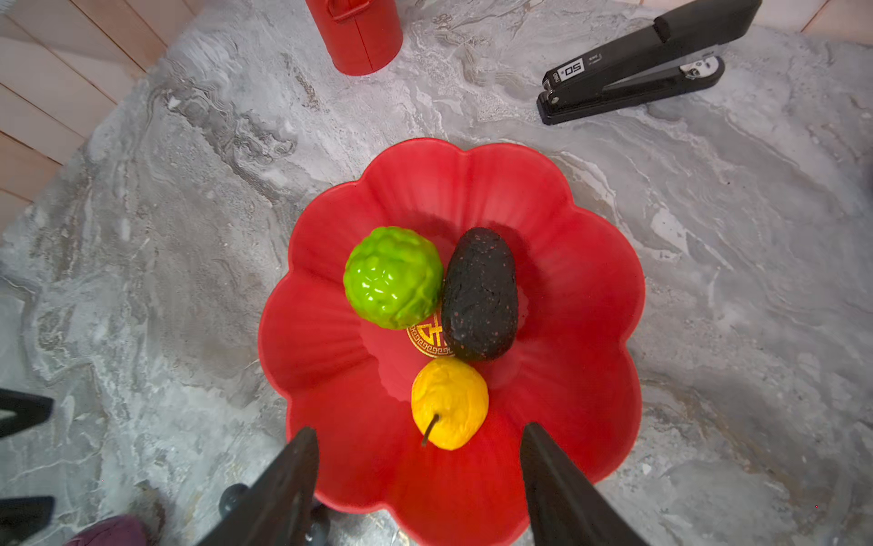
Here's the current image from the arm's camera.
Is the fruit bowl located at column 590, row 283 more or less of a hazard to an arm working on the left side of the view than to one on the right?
less
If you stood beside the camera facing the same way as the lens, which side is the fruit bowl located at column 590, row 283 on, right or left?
right
